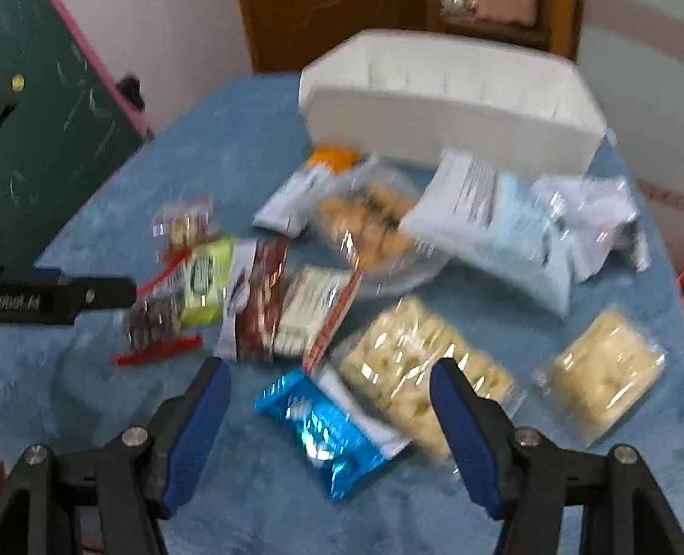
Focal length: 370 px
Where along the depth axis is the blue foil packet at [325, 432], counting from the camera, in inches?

The depth is 7.1 in.

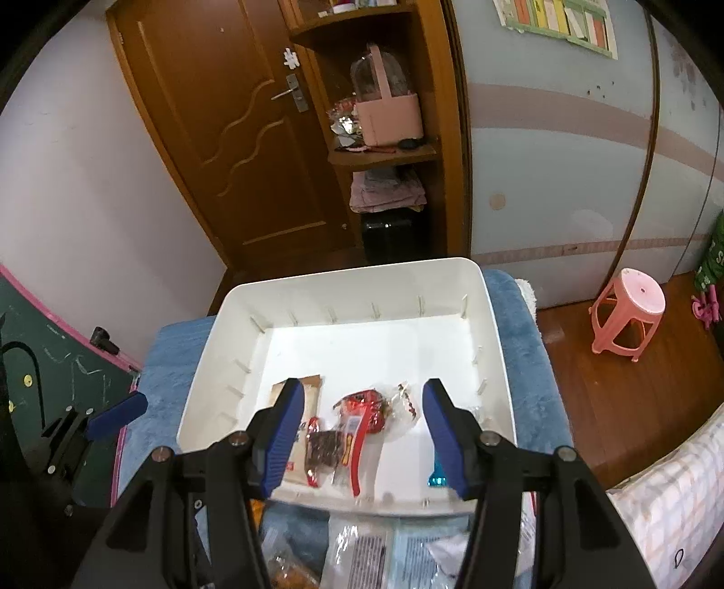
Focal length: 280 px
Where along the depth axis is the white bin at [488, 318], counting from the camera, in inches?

The depth is 9.5 in.

